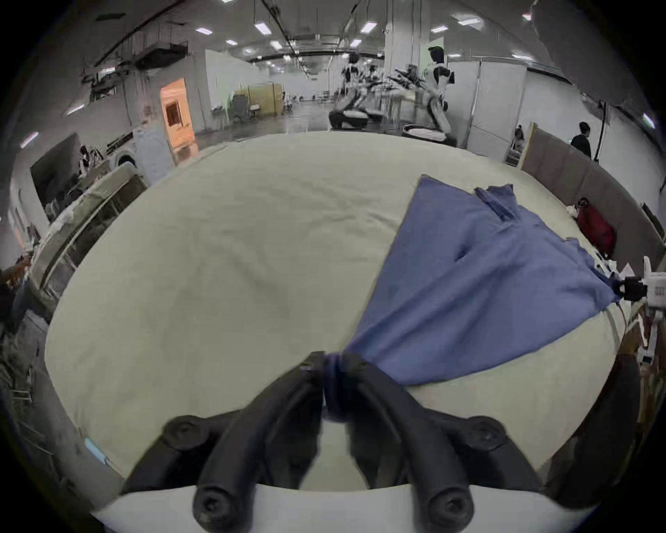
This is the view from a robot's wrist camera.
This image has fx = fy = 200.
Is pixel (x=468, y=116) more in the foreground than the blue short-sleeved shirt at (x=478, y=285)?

No.

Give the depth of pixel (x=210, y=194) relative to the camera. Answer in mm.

Approximately 367 mm.

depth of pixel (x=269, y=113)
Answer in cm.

Somewhere near 544.3 cm.

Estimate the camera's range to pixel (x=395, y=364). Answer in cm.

About 12.9 cm from the camera.

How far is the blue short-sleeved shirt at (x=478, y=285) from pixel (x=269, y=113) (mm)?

About 8043 mm, straight-line.

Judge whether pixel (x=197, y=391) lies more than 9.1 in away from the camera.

No.

